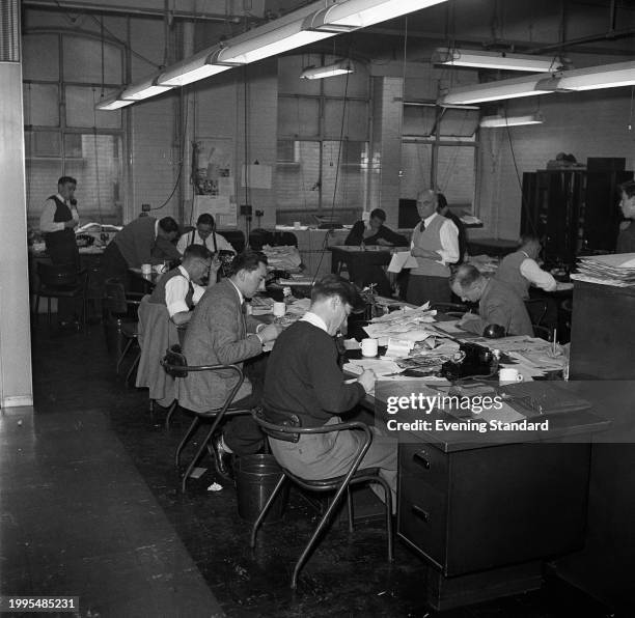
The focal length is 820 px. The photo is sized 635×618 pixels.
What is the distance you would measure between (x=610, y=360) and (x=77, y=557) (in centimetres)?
255

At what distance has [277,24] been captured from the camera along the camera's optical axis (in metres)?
5.25

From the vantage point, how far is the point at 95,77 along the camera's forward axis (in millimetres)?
11102

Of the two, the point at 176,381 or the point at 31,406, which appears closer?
the point at 176,381

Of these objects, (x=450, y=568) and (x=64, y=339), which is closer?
(x=450, y=568)

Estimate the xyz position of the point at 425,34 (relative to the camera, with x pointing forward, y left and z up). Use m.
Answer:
(10.02, -1.33, 3.36)

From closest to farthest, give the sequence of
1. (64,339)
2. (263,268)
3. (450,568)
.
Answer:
(450,568), (263,268), (64,339)

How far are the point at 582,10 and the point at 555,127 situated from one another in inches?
104

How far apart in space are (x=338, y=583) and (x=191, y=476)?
151cm

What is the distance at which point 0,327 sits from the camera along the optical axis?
20.3ft

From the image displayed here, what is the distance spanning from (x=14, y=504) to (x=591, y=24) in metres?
9.76

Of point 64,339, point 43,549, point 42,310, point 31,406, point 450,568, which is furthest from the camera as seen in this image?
point 42,310

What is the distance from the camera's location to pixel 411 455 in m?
3.37

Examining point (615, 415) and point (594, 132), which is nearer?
point (615, 415)

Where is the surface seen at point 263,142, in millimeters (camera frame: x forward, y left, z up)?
(11766, 784, 2396)

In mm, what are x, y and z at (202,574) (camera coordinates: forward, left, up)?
(3662, 514, -1192)

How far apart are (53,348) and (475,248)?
7475mm

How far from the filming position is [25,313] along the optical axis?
245 inches

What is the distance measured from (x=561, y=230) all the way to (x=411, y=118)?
3.40m

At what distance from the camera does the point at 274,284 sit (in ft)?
23.6

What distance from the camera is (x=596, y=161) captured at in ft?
37.9

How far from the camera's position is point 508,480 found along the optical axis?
10.6ft

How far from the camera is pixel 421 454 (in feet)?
10.8
